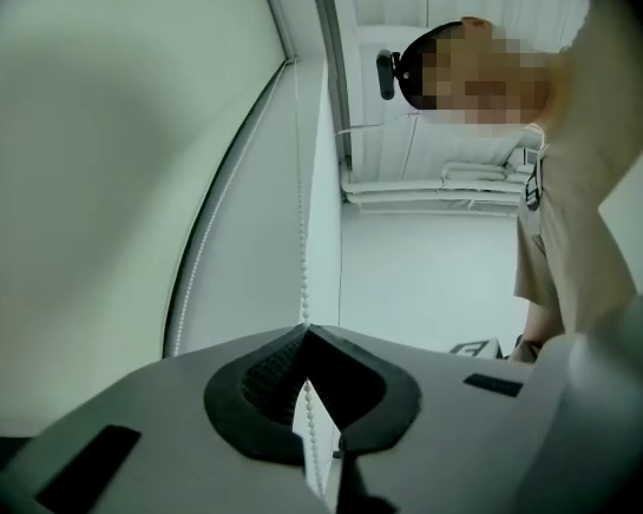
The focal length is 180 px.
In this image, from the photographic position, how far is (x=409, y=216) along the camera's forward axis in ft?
6.24

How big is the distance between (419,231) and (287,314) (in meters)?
1.98

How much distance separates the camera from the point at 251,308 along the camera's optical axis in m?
0.23

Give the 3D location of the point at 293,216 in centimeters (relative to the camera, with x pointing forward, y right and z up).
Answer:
(27.0, -4.4, 6.4)

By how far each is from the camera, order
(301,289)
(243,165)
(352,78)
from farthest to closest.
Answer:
(352,78) > (243,165) > (301,289)

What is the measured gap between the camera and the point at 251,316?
0.23m

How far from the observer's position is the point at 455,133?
49.53 inches

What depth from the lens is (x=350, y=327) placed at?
155.7 cm

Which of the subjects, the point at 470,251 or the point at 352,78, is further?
the point at 470,251

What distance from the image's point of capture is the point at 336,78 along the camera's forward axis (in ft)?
3.15

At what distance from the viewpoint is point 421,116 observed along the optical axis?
3.841 ft

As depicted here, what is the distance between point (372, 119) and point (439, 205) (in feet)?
4.02

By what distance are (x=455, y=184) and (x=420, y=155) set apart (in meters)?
0.47

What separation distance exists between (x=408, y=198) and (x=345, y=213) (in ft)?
2.33

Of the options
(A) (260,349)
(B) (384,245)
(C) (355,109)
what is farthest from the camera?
(B) (384,245)

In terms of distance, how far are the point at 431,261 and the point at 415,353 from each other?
1943 millimetres

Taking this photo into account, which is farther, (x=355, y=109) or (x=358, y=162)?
(x=358, y=162)

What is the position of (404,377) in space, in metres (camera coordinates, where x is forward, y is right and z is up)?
(0.057, 0.031, -0.045)

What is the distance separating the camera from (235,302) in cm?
23.6

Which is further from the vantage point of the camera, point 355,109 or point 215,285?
point 355,109

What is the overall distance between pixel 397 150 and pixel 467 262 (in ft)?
4.48

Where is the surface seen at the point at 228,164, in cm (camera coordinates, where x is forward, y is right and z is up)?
(36.0, -22.2, 22.2)

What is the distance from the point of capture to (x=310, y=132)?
1.124ft
